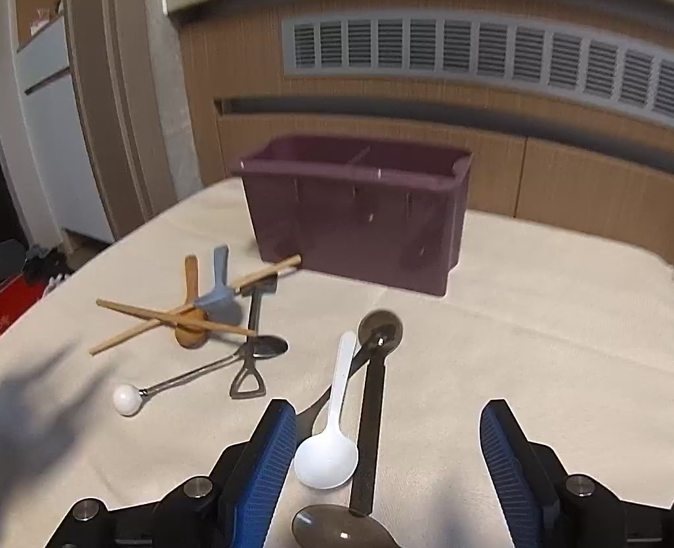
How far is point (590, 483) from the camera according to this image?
2.50 inches

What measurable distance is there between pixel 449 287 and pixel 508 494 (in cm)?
26.4

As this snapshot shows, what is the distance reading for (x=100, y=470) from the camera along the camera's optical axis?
206 millimetres

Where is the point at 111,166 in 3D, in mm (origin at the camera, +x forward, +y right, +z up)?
(565, -368, 176)

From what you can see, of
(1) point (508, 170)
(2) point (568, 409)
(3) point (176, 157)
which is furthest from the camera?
(3) point (176, 157)

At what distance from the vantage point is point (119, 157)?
53.9 centimetres

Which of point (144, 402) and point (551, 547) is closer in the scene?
point (551, 547)

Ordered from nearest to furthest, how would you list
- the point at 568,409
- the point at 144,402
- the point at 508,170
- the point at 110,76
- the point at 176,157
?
1. the point at 568,409
2. the point at 144,402
3. the point at 508,170
4. the point at 110,76
5. the point at 176,157

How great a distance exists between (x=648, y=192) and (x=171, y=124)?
64.8 cm

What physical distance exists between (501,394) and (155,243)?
0.389 m

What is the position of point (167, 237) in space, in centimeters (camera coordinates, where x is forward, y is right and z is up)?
(44.2, -19.9, 4.4)

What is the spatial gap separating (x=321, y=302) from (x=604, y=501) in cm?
28.1

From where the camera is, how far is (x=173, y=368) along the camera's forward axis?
0.916 ft

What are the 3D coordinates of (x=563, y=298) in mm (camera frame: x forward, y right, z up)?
(305, 191, -19)

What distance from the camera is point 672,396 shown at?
204 mm

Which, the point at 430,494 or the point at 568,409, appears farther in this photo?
the point at 568,409

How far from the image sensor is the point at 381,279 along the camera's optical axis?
13.23 inches

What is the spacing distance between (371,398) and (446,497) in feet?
0.262

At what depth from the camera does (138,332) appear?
0.312 m

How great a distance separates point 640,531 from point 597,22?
1.344 ft

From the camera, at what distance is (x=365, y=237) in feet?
1.038

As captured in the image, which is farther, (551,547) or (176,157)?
(176,157)

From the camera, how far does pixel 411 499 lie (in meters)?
0.185
